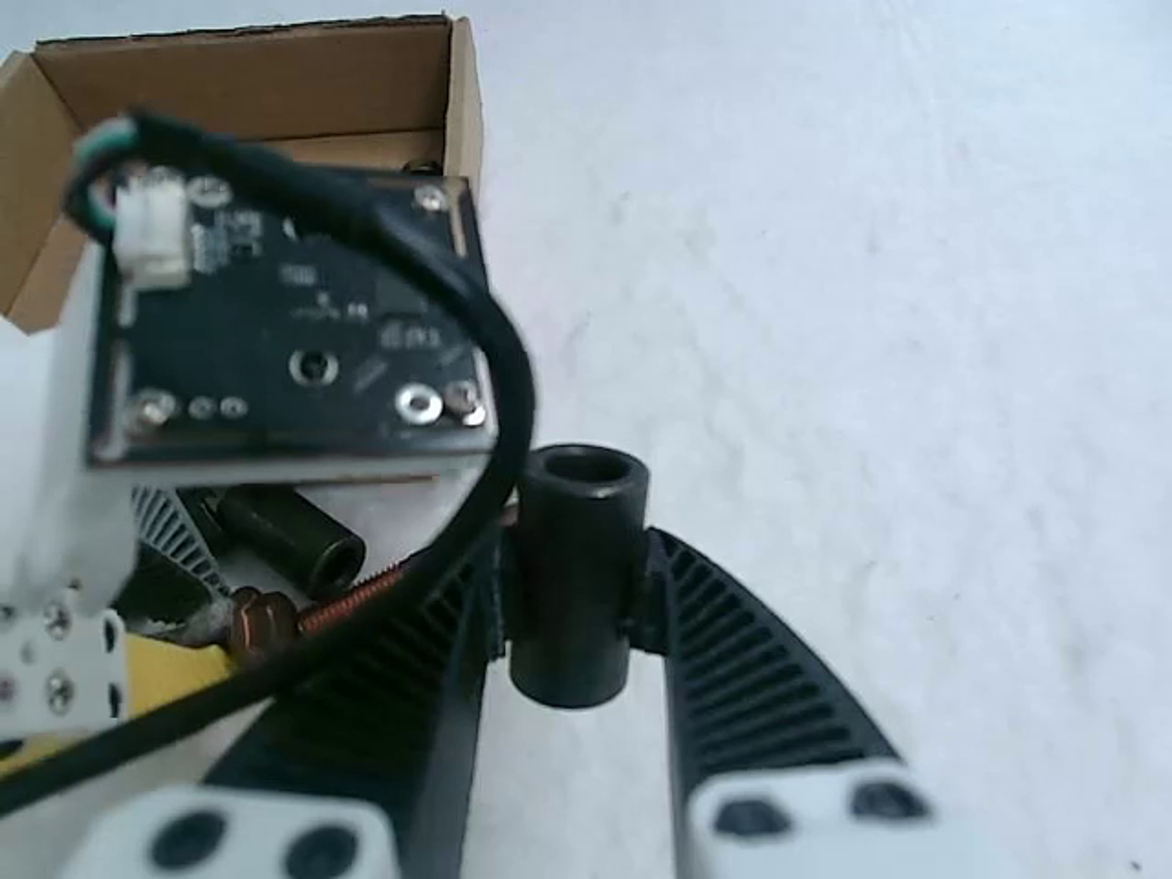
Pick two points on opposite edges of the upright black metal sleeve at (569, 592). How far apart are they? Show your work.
Physical size ≈ 4.3 cm
Edges: (552, 705), (593, 445)
Apparent size = √((593 - 552)² + (705 - 445)²) = 263 px
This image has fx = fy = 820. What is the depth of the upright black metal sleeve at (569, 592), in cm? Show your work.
Depth = focal length · physical size / apparent size = 820 · 4.3 / 263 = 13.4 cm
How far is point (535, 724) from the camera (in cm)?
19.0
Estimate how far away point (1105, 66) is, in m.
0.342
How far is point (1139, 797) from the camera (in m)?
0.175
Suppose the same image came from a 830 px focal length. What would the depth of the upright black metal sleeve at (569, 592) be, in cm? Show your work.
Depth = focal length · physical size / apparent size = 830 · 4.3 / 263 = 13.6 cm
